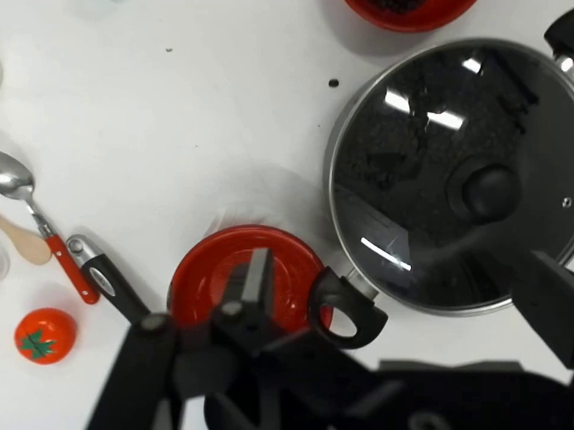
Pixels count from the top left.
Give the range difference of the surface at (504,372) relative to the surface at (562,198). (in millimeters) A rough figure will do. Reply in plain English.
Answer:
Just about -293 mm.
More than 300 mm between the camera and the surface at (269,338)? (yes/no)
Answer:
No
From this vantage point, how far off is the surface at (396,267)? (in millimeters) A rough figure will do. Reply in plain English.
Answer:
About 421 mm from the camera.
